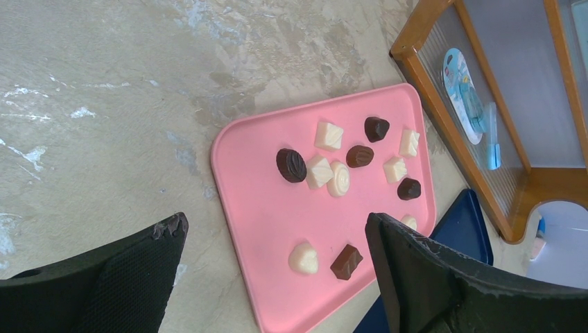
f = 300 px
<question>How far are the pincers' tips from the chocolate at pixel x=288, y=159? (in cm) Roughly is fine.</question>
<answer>14 cm</answer>
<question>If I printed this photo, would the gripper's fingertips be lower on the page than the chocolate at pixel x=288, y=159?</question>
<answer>yes</answer>
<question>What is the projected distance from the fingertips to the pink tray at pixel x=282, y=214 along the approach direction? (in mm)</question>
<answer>82 mm</answer>
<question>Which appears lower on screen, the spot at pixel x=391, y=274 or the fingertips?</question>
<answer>the spot at pixel x=391, y=274</answer>
